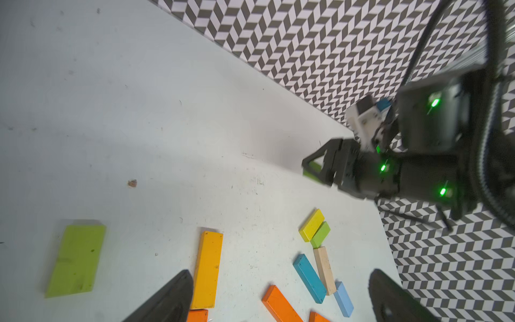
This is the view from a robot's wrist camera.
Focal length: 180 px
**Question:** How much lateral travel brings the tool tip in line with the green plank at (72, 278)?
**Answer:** 19.3 centimeters to the left or so.

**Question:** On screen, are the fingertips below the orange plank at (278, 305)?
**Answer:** No.

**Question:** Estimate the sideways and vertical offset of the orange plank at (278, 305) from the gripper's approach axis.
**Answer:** You'd move 0.9 centimeters to the right and 22.8 centimeters down.

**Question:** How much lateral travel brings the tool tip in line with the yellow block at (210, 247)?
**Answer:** 8.8 centimeters to the left or so.

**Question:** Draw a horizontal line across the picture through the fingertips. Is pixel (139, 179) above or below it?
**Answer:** Pixel (139, 179) appears above the fingertips in the picture.

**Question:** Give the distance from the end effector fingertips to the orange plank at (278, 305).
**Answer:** Around 25.3 centimeters to the orange plank at (278, 305).

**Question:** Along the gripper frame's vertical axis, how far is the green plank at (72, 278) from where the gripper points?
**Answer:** The gripper's vertical error to the green plank at (72, 278), expressed in its own frame, is 7.6 centimeters down.

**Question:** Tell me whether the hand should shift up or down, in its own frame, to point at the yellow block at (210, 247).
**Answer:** It's down in the gripper's frame.

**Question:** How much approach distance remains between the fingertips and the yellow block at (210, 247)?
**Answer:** Something like 12.2 centimeters.

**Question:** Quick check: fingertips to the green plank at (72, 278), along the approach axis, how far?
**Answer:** 4.9 centimeters along the approach axis.

